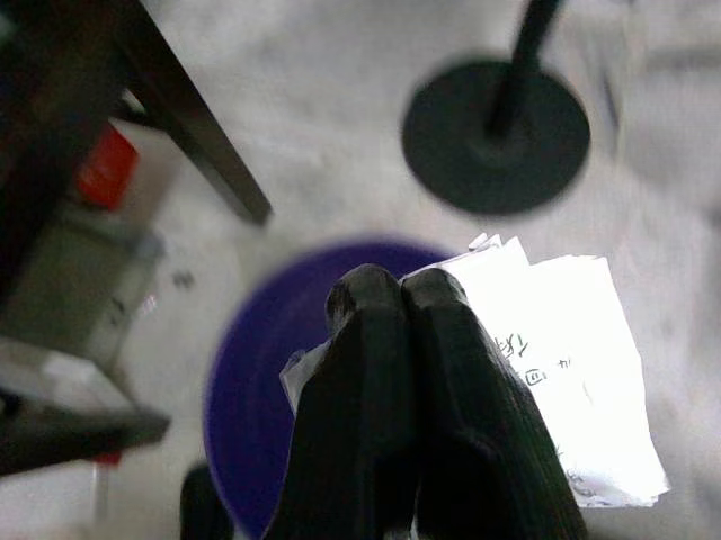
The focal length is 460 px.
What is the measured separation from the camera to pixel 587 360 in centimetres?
11.0

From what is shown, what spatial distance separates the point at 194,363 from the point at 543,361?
0.636 meters

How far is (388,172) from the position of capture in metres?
0.717

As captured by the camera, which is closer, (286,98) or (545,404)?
(545,404)

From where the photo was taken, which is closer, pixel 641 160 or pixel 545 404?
pixel 545 404

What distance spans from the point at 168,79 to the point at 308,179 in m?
0.344

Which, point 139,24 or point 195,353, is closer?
point 139,24

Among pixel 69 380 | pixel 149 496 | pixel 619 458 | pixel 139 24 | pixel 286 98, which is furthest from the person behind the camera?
pixel 286 98

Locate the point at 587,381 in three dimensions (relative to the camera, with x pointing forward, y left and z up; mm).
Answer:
(109, -55, -27)

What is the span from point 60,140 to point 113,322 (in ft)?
1.430

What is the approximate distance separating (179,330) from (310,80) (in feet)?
1.501

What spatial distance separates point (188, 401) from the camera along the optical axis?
653mm

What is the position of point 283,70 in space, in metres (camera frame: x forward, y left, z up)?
(0.775, 0.129, 0.340)

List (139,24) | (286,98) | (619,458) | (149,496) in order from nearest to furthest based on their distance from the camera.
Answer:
(619,458)
(139,24)
(149,496)
(286,98)

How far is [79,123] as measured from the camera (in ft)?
1.032

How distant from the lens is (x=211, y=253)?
27.76 inches

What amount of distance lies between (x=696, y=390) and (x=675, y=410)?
41 millimetres

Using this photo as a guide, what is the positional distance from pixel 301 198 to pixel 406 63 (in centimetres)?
29.6

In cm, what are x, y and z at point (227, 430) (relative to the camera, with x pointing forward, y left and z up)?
(37.2, 10.7, -13.2)

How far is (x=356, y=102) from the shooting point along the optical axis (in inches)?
29.52

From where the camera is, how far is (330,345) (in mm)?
72

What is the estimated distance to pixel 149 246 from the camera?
69.9cm

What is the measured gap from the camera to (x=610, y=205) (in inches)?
26.83
